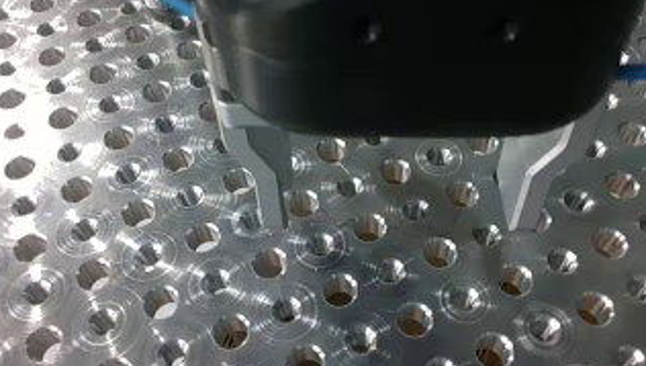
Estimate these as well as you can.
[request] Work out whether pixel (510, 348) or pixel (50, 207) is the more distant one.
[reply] Pixel (50, 207)
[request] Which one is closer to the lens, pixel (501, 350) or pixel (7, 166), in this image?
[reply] Pixel (501, 350)
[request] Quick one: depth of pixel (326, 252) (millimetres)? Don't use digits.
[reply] One hundred sixty-five millimetres
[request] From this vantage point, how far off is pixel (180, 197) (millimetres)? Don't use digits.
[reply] One hundred seventy-seven millimetres
